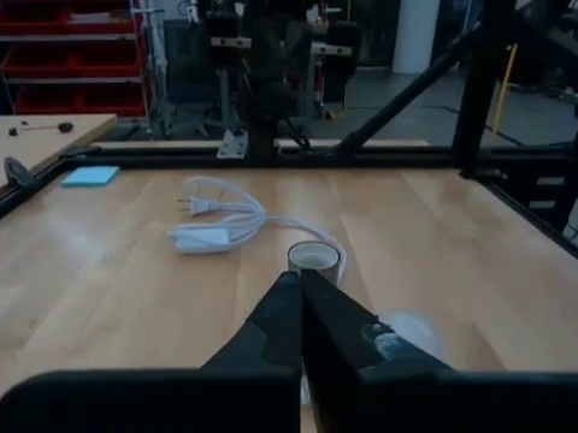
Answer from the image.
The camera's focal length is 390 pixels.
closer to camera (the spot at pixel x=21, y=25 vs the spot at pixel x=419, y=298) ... the spot at pixel x=419, y=298
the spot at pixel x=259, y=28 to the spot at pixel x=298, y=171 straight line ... 28 centimeters
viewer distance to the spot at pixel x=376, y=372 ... 6 centimeters
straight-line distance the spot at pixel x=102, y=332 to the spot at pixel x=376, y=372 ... 33 centimeters
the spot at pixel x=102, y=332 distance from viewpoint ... 32 centimeters
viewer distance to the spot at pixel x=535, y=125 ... 382 centimeters
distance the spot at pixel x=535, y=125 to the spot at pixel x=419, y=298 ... 419 centimeters
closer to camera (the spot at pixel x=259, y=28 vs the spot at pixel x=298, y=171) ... the spot at pixel x=259, y=28
